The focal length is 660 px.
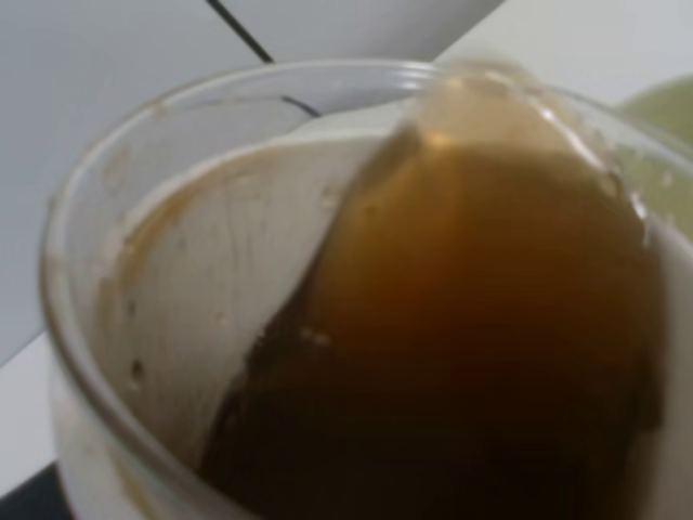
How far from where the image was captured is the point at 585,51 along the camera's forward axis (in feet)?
0.916

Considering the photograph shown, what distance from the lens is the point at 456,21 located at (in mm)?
352

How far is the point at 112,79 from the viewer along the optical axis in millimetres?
311

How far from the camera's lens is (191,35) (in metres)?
0.313

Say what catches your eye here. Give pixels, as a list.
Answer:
- brown drink (465,326)

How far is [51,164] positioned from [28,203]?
0.025m

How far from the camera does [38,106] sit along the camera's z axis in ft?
0.990

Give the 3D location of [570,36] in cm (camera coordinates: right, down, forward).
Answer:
(9.6, -9.4, 28.5)

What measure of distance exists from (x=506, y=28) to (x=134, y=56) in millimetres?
171

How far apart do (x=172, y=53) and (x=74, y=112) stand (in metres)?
0.054

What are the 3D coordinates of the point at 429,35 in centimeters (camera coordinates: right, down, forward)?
(4.5, -12.0, 35.9)

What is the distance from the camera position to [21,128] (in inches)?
12.01

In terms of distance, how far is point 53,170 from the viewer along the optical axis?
331 millimetres

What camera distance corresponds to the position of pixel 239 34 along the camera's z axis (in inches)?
12.91
